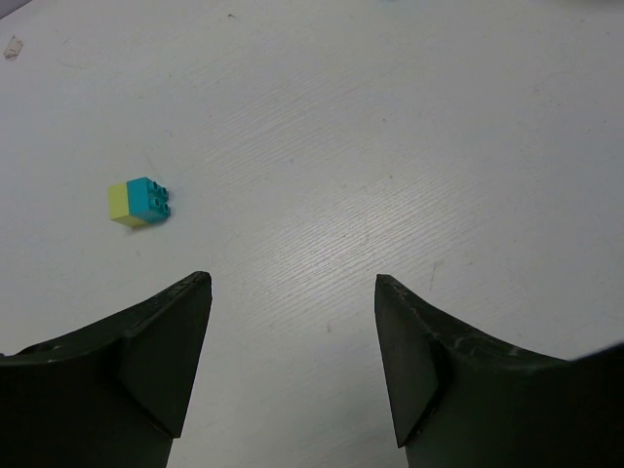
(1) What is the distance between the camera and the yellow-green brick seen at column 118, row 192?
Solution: around 34.0 centimetres
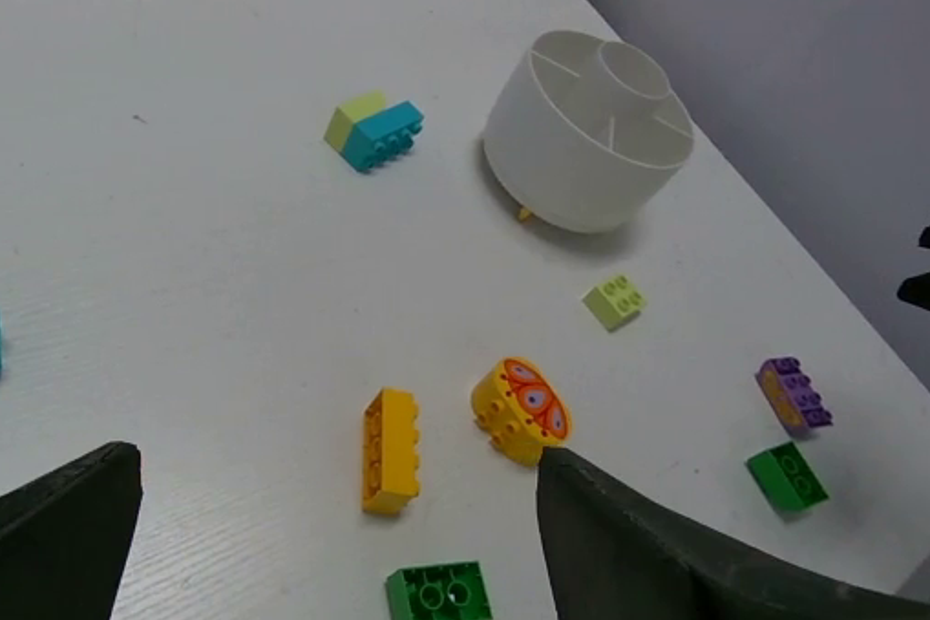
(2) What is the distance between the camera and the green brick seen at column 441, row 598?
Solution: around 36.9 centimetres
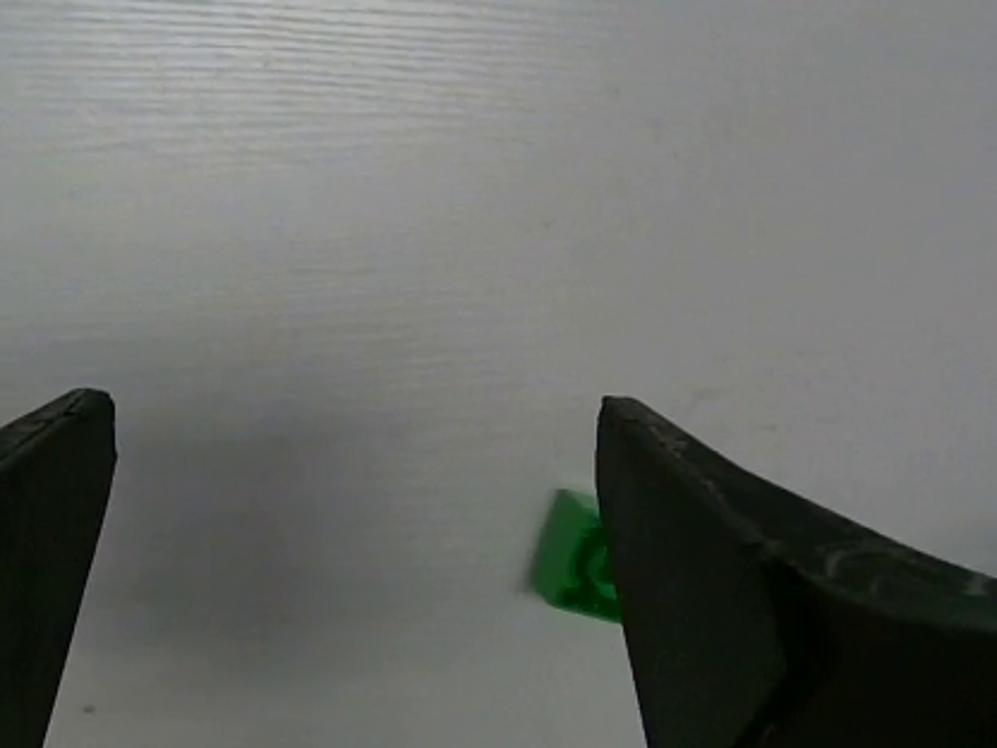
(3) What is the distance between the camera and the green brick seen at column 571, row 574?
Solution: around 27.9 centimetres
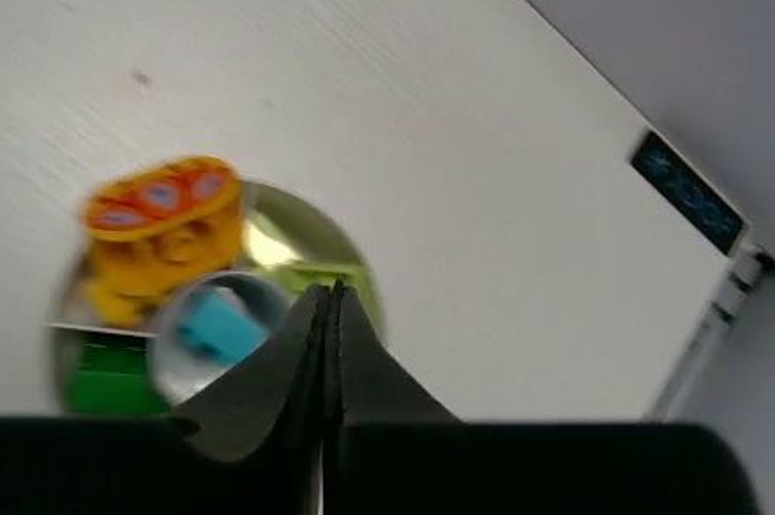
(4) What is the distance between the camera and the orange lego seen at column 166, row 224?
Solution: around 26.2 centimetres
